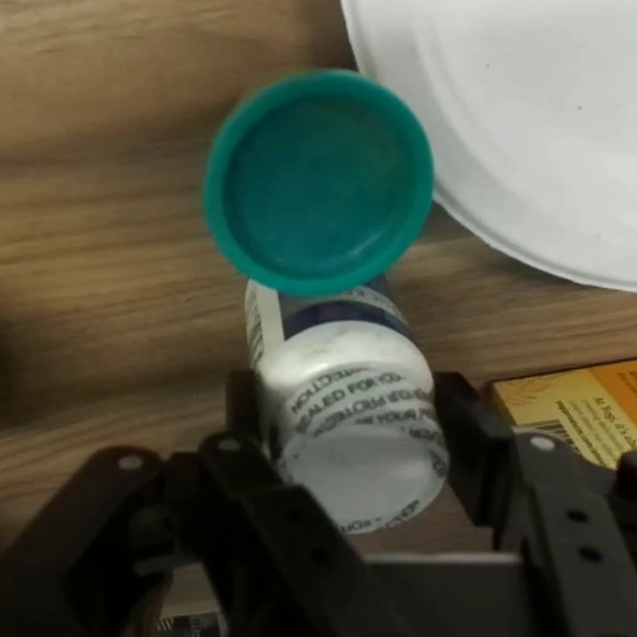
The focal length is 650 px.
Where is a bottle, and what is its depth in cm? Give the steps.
Position in the image: (349, 380)
Edges: (332, 296), (367, 532)
Size in the image = sqrt((367 - 332)**2 + (532 - 296)**2) = 239 px
Real size ~ 5.7 cm
Distance = focal length * real size / size in the image = 650 * 5.7 / 239 = 15.5 cm
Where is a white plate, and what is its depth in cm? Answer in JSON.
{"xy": [615, 168], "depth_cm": 19.3}
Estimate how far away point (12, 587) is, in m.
0.087
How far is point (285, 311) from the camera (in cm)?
16.7
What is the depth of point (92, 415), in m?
0.245
